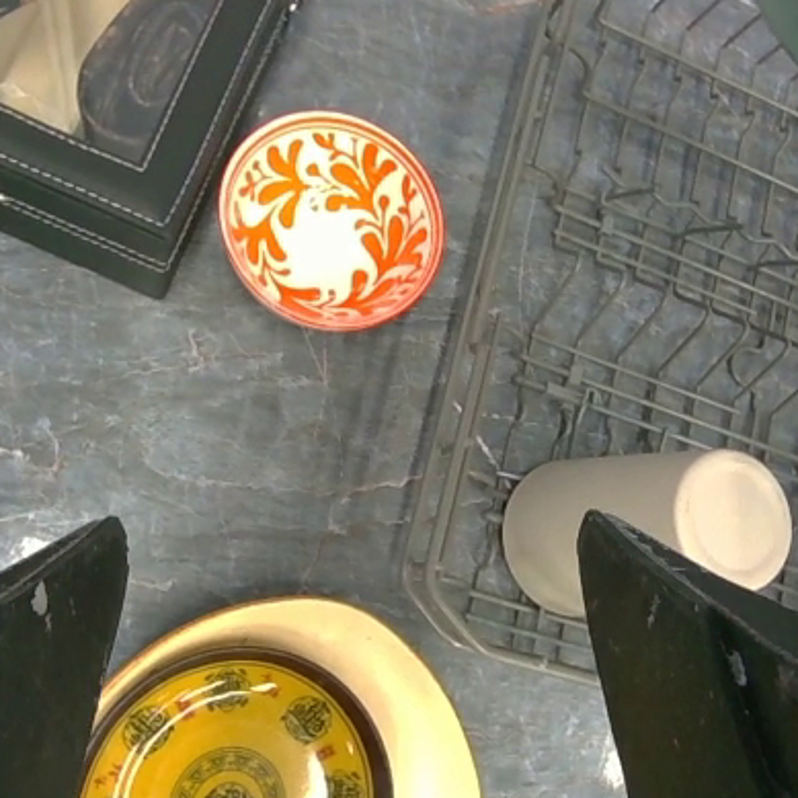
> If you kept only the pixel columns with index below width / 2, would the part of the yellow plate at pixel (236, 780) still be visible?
yes
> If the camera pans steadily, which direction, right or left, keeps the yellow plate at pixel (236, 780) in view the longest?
left
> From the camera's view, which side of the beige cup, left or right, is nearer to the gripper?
left
